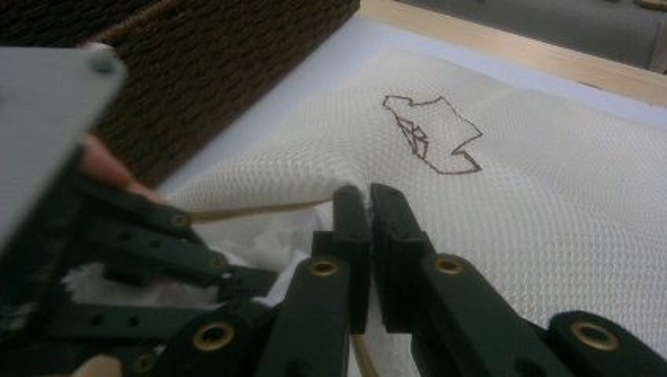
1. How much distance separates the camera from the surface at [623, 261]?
Roughly 16.6 cm
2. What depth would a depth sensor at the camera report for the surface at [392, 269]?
Roughly 7.7 cm
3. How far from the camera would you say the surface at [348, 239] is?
Roughly 8.0 cm
